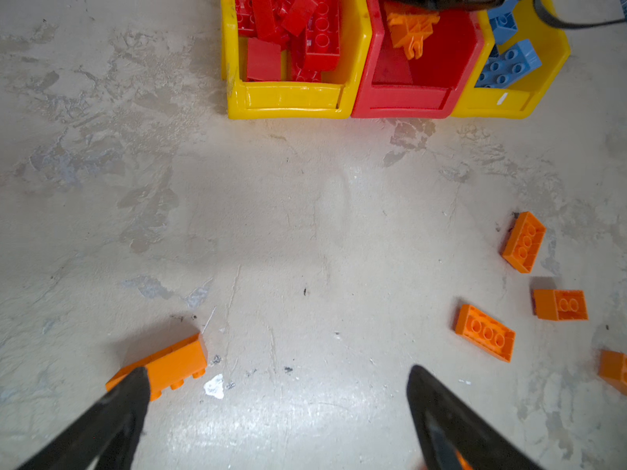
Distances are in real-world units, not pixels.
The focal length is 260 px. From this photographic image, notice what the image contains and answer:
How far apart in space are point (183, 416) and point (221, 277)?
0.104m

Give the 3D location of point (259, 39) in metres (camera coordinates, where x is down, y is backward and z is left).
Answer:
(-0.175, -0.241, 0.052)

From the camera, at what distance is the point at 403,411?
0.875 feet

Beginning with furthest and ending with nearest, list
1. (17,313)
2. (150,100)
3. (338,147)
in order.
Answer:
(338,147) > (150,100) > (17,313)

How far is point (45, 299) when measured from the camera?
175 mm

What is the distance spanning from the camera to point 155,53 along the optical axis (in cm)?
22.9

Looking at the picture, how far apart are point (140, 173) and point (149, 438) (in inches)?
7.78

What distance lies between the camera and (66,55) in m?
0.200

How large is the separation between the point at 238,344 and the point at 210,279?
0.189ft

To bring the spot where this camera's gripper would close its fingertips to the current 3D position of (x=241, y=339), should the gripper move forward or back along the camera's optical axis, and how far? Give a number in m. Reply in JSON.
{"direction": "forward", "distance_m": 0.126}

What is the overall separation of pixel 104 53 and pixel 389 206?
0.309 meters

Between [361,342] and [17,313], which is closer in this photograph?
[17,313]

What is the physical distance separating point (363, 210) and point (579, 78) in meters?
0.436

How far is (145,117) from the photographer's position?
0.218 metres

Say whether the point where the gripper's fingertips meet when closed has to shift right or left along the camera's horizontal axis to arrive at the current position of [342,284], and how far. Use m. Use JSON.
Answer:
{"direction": "right", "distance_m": 0.039}

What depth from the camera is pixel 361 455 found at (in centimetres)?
24.6

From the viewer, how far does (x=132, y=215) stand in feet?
0.668

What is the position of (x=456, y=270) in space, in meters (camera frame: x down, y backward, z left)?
(0.036, -0.315, -0.156)

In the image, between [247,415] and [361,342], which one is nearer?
[247,415]

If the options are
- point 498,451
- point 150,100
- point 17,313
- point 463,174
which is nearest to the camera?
point 498,451

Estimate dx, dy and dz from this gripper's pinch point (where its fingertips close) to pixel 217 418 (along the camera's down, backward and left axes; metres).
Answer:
(0.091, -0.111, 0.066)

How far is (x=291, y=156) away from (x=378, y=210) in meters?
0.107

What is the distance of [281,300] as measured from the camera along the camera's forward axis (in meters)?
0.239

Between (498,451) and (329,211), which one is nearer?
(498,451)

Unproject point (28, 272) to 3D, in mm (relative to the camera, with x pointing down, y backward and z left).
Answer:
(27, -172, 215)

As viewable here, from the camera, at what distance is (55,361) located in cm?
17.2

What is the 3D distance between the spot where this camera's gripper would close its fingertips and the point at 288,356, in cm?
14.9
